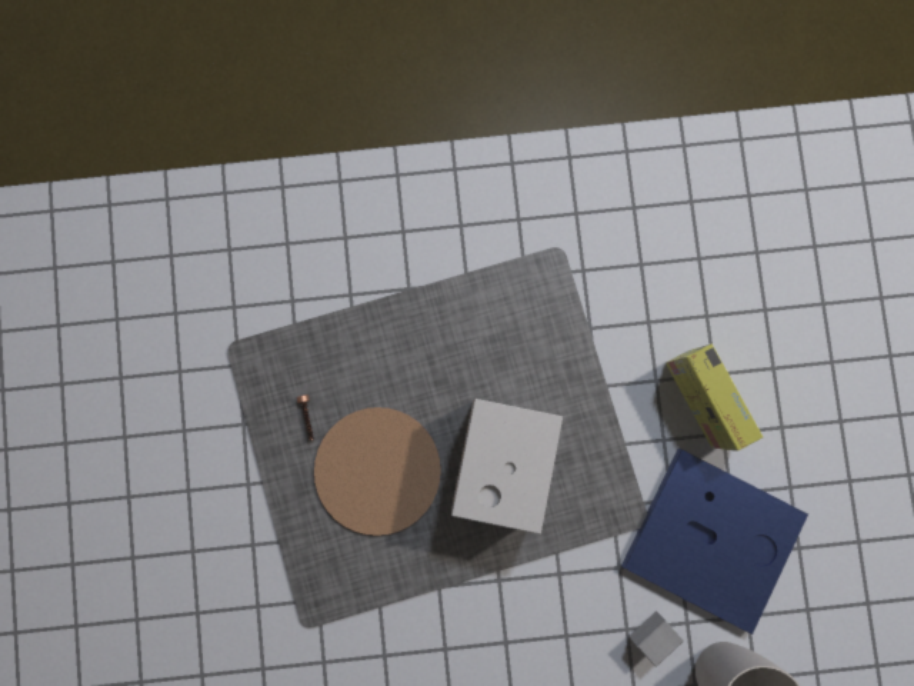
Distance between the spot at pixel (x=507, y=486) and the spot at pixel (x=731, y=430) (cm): 16.3
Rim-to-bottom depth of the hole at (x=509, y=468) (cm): 0.4
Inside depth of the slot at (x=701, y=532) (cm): 0.8
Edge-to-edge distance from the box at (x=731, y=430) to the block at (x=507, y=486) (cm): 9.9
